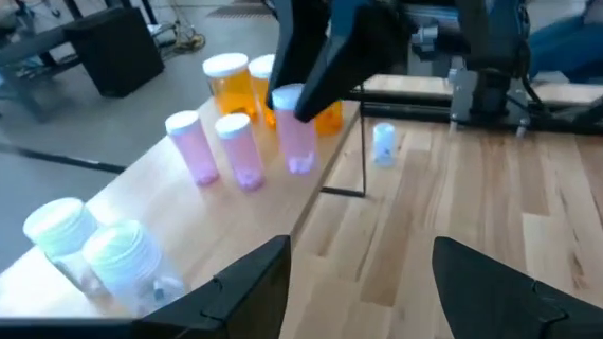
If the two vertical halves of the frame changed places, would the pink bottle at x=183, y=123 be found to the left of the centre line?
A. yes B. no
B. no

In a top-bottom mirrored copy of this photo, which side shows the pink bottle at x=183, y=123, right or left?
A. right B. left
B. left

